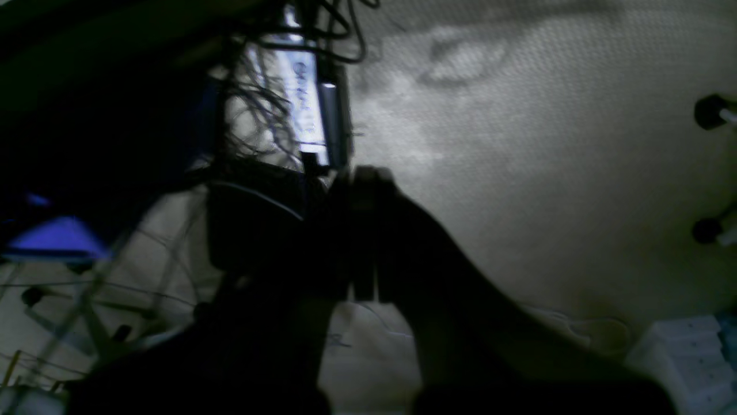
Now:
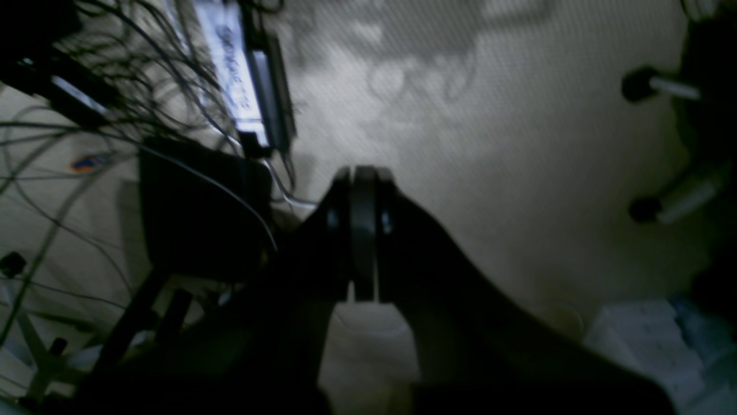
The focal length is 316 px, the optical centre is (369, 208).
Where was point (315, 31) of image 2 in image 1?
[381, 61]
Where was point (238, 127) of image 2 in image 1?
[301, 148]
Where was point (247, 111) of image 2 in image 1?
[311, 134]
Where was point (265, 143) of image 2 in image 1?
[325, 162]
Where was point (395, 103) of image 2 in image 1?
[452, 124]
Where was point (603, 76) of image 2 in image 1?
[675, 99]
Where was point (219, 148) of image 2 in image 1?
[281, 166]
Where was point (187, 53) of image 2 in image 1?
[262, 83]
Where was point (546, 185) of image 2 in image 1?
[603, 205]
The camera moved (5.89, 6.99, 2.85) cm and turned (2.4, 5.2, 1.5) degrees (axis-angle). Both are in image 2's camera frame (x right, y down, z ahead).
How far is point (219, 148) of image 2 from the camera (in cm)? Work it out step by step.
In image 1: (281, 166)
Lens distortion: small
Without the rotation = (281, 166) rotated by (-2.4, -5.2, -1.5) degrees = (249, 181)
Shift in y = 181 − 148 = 33 px
Pixels from centre = 181 − 208 = -27 px
Depth = (focal length × move down − pixels from centre × move ahead) / shift = (316 × 6.99 − (-27) × 2.85) / 33 = (2208.84 − (-76.95)) / 33 = 2285.79 / 33 = 69.3 cm
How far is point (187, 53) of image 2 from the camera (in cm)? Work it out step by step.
In image 1: (262, 83)
Lens distortion: small
Without the rotation = (262, 83) rotated by (-2.4, -5.2, -1.5) degrees = (228, 97)
Shift in y = 97 − 53 = 44 px
Pixels from centre = 97 − 208 = -111 px
Depth = (focal length × move down − pixels from centre × move ahead) / shift = (316 × 6.99 − (-111) × 2.85) / 44 = (2208.84 − (-316.35)) / 44 = 2525.19 / 44 = 57.4 cm
